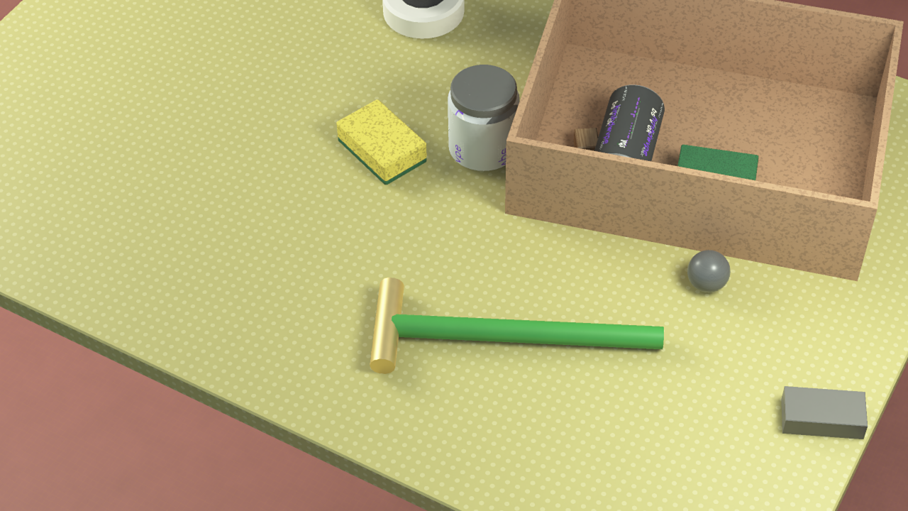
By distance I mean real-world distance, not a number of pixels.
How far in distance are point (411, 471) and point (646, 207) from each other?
40.3 centimetres

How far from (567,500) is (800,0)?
2089 millimetres

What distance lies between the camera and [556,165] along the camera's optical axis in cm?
183.7

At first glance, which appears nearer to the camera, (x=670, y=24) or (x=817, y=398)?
(x=817, y=398)

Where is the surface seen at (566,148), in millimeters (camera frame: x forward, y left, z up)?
(1819, -122, 116)

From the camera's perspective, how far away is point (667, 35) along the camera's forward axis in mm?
2044

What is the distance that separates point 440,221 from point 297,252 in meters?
0.167

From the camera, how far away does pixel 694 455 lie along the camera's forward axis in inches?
67.16

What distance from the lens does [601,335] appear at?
5.831ft

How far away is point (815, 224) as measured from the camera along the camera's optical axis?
5.908 feet

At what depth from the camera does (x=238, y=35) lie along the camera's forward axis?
6.946 ft

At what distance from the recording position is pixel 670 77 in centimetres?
205.7

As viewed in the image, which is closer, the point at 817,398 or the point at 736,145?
the point at 817,398

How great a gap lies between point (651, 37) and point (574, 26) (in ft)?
0.317

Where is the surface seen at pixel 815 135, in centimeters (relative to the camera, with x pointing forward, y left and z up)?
(199.1, -42.9, 14.3)

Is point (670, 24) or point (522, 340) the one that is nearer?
point (522, 340)

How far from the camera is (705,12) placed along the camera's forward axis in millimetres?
2001
